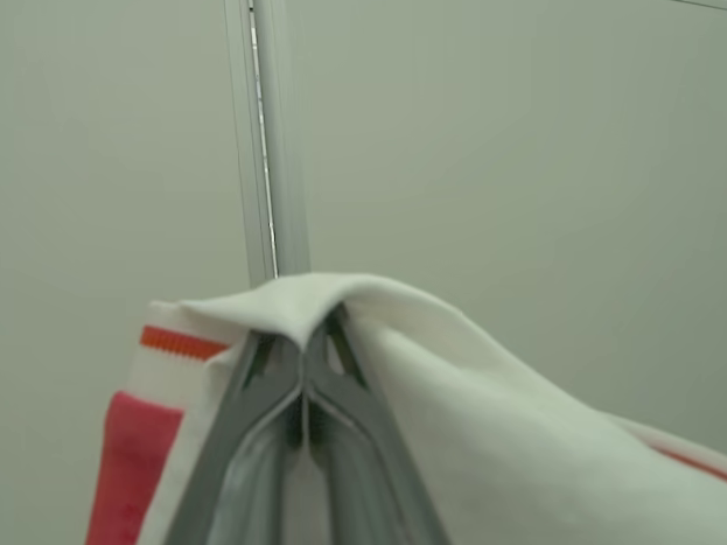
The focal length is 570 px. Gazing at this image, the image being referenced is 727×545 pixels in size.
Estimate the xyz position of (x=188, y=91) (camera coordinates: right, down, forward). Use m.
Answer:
(-0.189, -0.198, 0.604)

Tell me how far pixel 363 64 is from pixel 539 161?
0.296 meters

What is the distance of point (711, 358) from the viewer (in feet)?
3.056

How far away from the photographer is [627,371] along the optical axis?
88.1 cm

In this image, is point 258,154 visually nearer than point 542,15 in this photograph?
Yes

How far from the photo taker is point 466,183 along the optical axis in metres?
0.771

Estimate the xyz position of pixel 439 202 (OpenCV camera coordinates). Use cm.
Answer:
(10.0, -9.2, 74.9)

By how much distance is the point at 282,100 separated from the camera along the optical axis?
2.142 feet

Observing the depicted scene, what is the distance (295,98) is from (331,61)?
2.87 inches

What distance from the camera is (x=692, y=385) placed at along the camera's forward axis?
91.9cm

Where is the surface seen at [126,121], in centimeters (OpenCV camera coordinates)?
(-24.5, -15.8, 57.3)

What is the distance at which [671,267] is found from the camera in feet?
3.075

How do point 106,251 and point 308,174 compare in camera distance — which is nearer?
point 106,251

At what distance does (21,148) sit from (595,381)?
2.602 ft

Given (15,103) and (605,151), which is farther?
(605,151)

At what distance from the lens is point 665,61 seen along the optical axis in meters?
0.961

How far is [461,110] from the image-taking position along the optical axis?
0.774 m

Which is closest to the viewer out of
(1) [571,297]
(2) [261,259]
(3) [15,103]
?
(3) [15,103]

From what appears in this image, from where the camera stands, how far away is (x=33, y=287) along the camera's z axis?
0.525m

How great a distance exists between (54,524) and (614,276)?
2.619 feet

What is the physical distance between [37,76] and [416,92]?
446 millimetres

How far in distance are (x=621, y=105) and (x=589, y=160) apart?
11.9cm

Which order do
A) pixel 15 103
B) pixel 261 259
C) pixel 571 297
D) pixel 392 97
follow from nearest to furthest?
pixel 15 103, pixel 261 259, pixel 392 97, pixel 571 297
